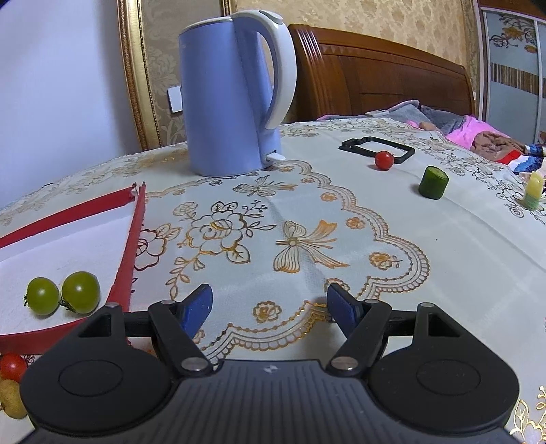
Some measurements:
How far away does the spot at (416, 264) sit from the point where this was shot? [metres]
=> 0.177 metres.
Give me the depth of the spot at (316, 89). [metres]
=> 0.862 metres.
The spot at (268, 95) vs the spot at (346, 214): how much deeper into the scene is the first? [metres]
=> 0.072 metres.
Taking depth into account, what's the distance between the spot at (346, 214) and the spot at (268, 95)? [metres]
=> 0.198 metres.
